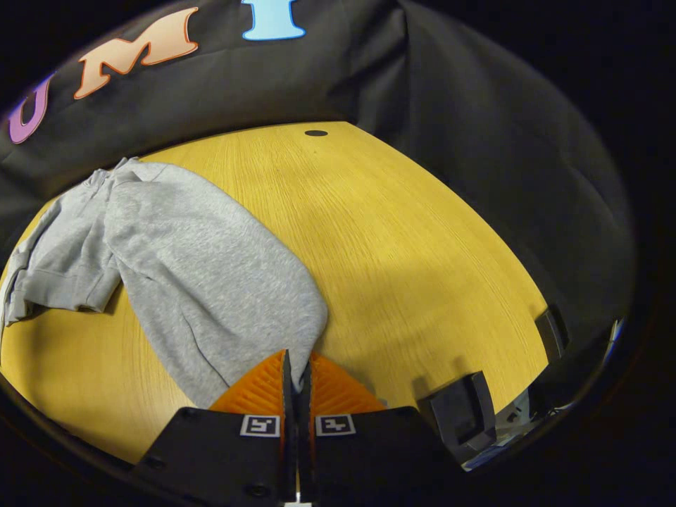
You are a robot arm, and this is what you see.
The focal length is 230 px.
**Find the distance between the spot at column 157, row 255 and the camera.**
7.1 inches

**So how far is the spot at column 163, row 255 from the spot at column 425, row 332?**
10.4 inches

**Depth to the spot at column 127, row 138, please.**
13.6 inches

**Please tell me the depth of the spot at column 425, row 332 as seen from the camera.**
6.6 inches

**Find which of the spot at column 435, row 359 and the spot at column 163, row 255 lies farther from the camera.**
the spot at column 163, row 255

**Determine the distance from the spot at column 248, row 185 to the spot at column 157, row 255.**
6.8 inches

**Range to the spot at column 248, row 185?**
11.6 inches

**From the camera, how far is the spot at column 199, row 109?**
16.0 inches

